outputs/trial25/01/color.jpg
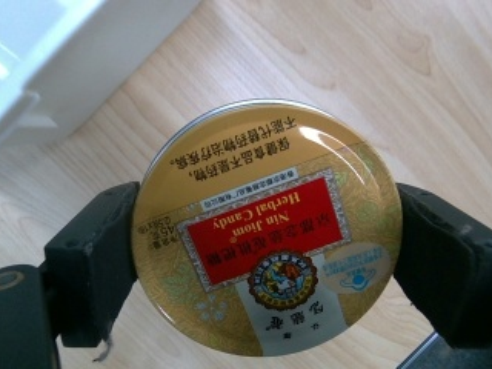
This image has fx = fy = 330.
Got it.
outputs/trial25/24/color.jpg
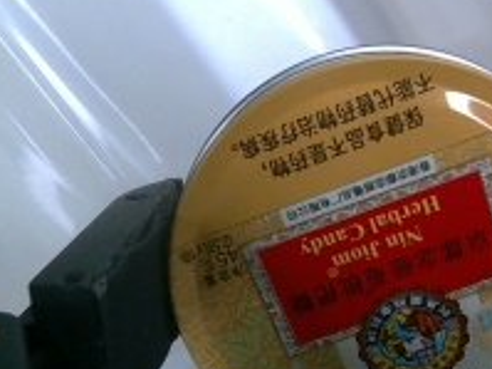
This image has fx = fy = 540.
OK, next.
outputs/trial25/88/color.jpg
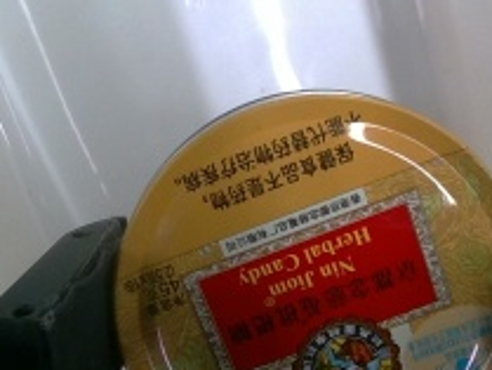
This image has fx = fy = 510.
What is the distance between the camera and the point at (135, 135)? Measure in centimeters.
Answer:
18.0 centimeters
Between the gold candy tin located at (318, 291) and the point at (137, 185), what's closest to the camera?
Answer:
The gold candy tin located at (318, 291)
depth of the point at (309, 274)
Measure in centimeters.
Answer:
7.0 centimeters
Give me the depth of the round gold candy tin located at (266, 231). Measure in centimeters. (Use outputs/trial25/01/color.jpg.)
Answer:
7.2 centimeters
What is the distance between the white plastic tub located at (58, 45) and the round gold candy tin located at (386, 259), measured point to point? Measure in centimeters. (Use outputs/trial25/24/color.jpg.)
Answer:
22.3 centimeters
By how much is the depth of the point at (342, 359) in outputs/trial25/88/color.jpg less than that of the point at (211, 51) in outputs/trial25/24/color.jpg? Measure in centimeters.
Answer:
18.1 centimeters
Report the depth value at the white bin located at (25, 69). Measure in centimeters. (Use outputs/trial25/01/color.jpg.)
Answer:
9.5 centimeters
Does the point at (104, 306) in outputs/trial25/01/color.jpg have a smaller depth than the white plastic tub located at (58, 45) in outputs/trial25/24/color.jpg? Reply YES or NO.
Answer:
YES
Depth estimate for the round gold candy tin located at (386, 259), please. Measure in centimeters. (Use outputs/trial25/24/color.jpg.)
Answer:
7.0 centimeters
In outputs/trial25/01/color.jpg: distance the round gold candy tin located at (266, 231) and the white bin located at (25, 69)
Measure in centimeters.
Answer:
8.5 centimeters
